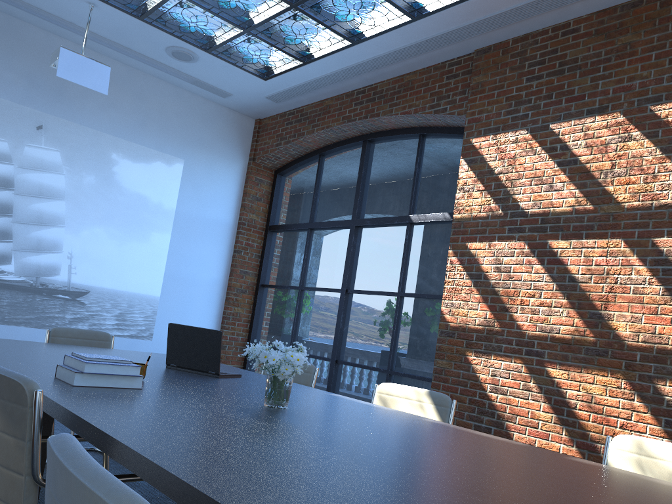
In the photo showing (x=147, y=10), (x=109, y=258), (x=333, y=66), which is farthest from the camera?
(x=109, y=258)

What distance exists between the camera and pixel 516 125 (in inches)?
197

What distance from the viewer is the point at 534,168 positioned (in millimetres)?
4787

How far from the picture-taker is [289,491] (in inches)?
50.9

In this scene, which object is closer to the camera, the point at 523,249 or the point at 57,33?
the point at 523,249

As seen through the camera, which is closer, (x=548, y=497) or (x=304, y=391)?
(x=548, y=497)

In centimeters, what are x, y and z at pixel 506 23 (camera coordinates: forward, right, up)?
(495, 146, 215)

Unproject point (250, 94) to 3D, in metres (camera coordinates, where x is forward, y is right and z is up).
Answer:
(7.35, -1.08, 2.29)

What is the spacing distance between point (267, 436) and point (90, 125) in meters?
5.97

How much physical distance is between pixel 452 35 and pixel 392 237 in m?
2.19

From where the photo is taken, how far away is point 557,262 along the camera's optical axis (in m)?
4.49

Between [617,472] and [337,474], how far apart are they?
129 centimetres

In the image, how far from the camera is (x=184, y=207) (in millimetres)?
7559

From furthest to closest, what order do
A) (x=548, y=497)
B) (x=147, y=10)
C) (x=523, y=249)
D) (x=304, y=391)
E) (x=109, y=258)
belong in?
1. (x=109, y=258)
2. (x=147, y=10)
3. (x=523, y=249)
4. (x=304, y=391)
5. (x=548, y=497)

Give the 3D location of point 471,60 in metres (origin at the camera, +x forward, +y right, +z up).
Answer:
(5.53, 1.29, 2.04)

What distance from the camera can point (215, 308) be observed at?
7898 mm

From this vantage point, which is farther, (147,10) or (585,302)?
(147,10)

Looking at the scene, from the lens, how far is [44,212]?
6447 millimetres

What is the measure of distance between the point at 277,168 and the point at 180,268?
2008 mm

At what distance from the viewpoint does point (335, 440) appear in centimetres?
200

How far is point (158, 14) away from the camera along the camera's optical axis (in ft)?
18.8

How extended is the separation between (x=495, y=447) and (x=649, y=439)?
721mm

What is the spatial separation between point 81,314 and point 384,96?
13.9ft
